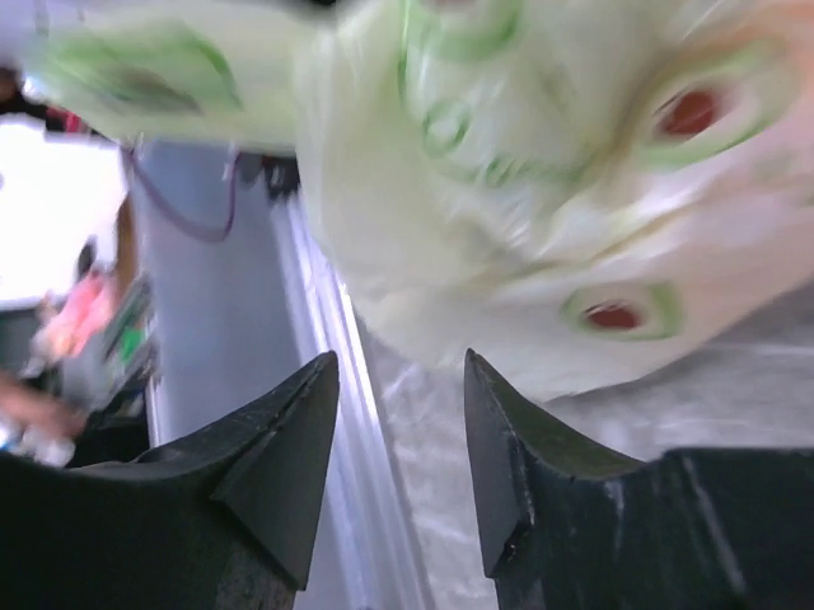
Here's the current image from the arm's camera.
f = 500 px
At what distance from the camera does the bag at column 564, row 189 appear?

16.0 centimeters.

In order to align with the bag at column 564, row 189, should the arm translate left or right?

Right.

